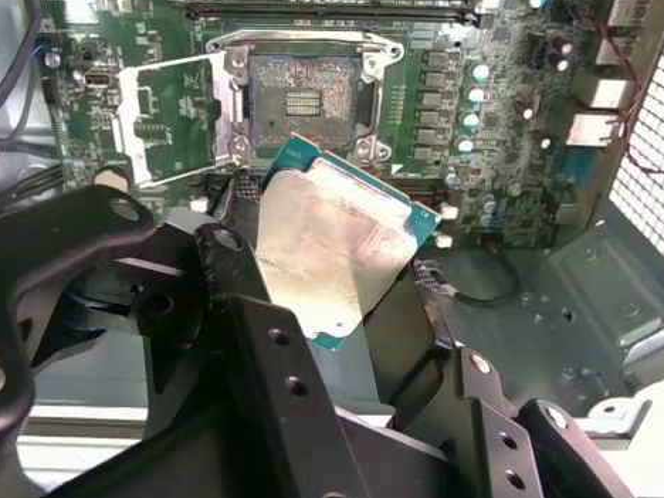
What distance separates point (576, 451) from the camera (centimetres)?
10.4 centimeters
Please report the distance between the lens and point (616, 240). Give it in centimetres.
29.7 centimeters
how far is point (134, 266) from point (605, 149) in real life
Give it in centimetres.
28.8 centimeters
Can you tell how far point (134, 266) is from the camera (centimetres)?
9.8 centimeters
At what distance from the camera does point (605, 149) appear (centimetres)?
31.5 centimeters
